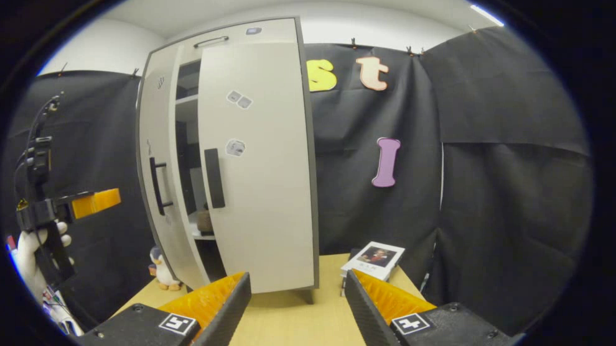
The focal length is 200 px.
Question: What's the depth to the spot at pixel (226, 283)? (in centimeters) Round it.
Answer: 11 cm or so.

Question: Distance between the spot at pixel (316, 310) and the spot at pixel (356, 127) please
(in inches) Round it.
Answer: 38 in

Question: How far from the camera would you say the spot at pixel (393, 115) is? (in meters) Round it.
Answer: Maybe 1.01 m.

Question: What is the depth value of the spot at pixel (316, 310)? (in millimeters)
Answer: Its depth is about 499 mm.

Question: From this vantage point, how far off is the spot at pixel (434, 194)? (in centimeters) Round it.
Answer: It's 101 cm away.

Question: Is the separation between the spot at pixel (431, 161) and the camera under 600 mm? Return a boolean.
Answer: False

